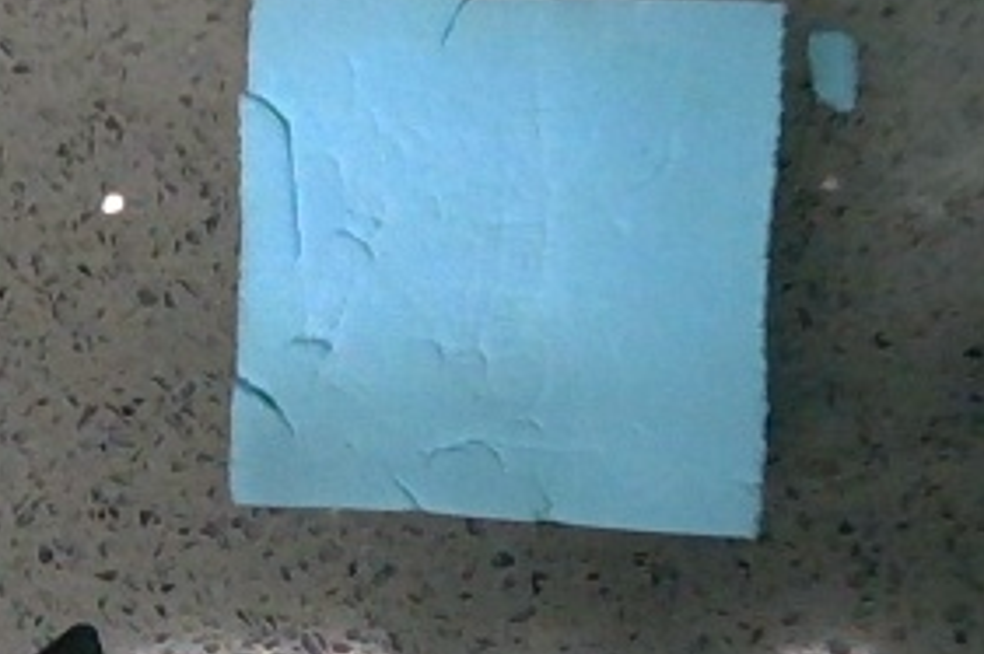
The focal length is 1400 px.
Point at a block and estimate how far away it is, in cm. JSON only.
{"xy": [509, 197], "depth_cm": 15.2}
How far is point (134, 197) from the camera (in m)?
0.213
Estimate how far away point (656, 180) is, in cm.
15.0
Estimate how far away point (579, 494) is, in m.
0.150
